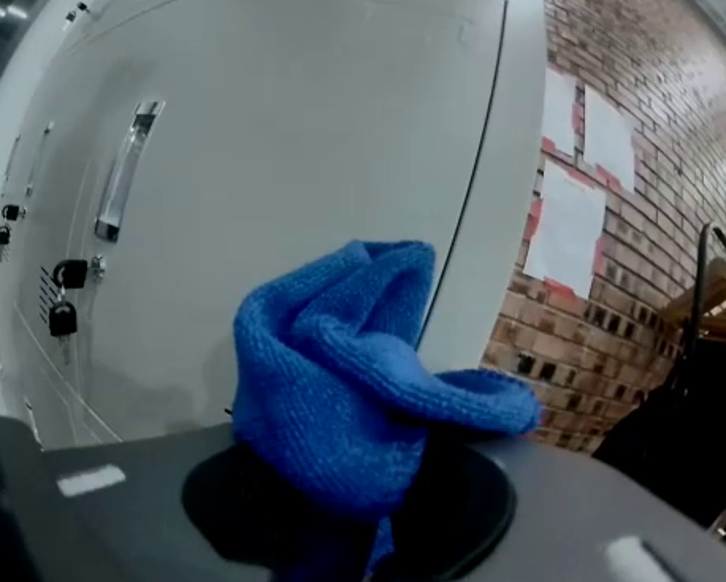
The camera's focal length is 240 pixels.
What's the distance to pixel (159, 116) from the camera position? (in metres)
0.110 metres.
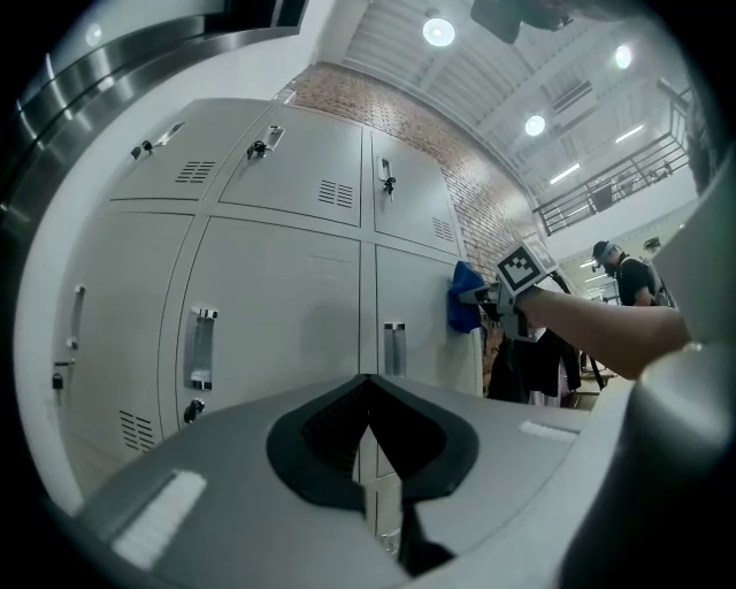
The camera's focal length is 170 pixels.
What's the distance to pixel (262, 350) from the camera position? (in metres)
0.207 metres.
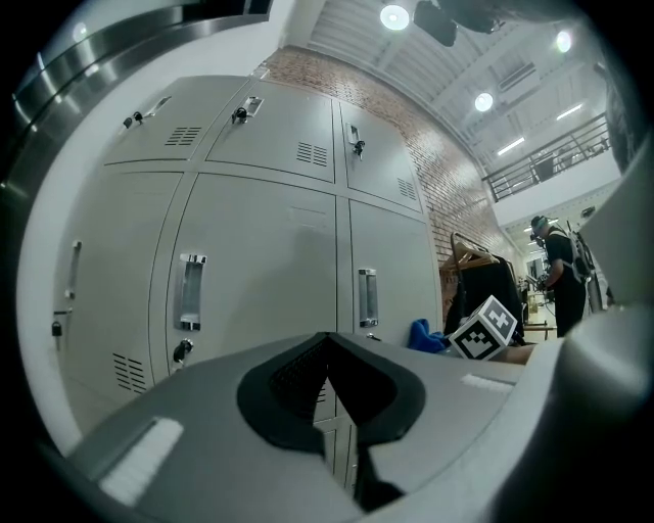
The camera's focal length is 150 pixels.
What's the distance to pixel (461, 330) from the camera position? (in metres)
0.170 metres.
